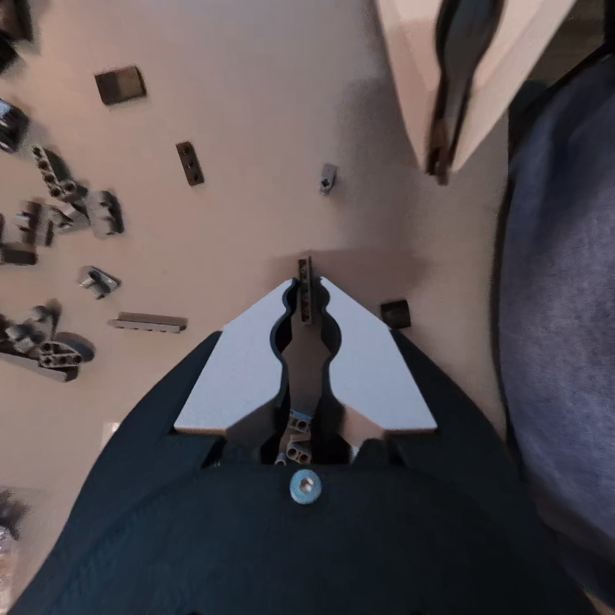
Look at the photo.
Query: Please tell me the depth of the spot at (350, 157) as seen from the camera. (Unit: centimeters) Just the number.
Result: 15.7
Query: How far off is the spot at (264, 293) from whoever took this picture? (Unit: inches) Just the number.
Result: 6.3
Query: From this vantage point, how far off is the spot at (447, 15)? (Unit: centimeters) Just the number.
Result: 7.7
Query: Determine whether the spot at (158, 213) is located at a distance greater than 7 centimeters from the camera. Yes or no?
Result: Yes.
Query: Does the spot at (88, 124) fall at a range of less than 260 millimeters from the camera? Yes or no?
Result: Yes.
